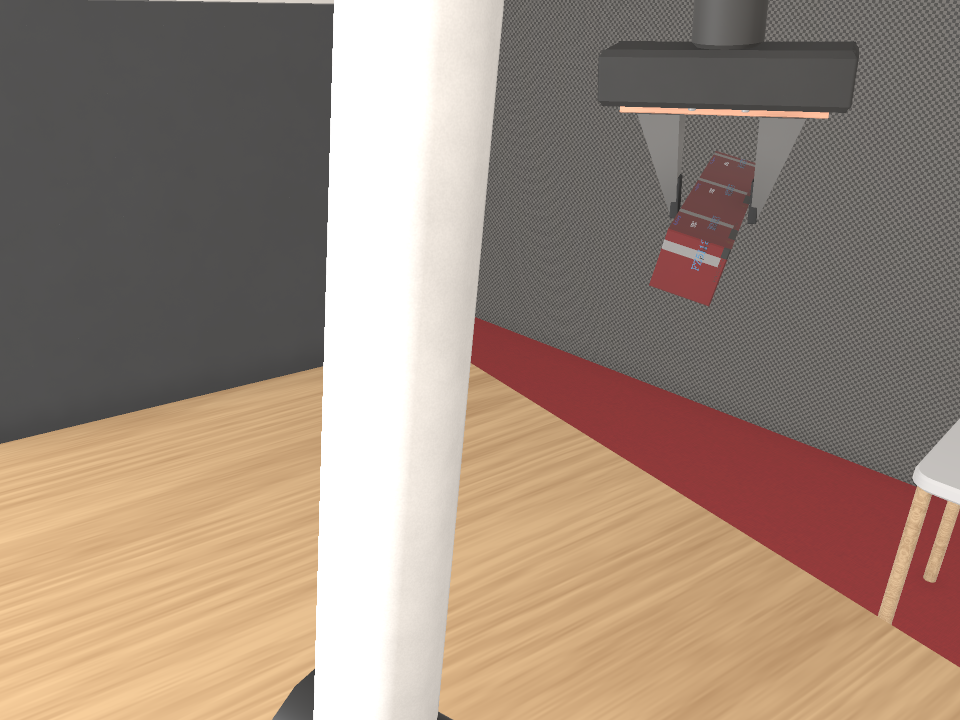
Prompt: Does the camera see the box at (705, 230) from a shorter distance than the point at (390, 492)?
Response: no

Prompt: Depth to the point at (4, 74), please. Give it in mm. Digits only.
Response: 687

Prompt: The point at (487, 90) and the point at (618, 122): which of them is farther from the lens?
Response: point at (618, 122)

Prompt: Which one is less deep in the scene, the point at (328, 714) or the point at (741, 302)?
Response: point at (328, 714)

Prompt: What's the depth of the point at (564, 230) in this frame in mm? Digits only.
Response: 3032

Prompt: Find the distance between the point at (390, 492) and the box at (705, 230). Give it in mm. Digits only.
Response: 310

